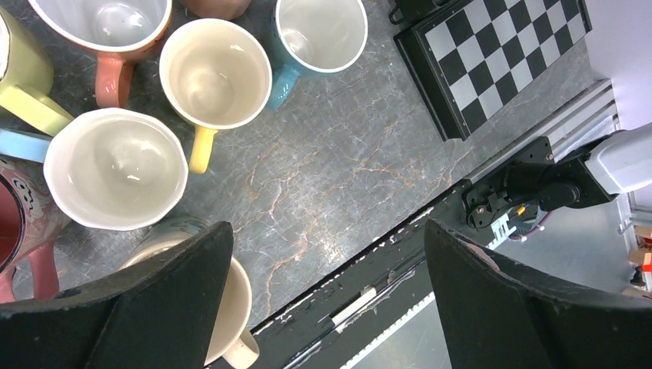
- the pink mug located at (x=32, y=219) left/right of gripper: left
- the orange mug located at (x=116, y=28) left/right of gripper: left
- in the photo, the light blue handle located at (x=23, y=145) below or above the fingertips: above
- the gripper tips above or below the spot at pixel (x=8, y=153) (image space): below
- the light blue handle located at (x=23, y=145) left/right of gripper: left
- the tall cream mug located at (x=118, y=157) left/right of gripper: left
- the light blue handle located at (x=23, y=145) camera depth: 21 centimetres
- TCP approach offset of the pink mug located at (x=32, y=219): 3 centimetres
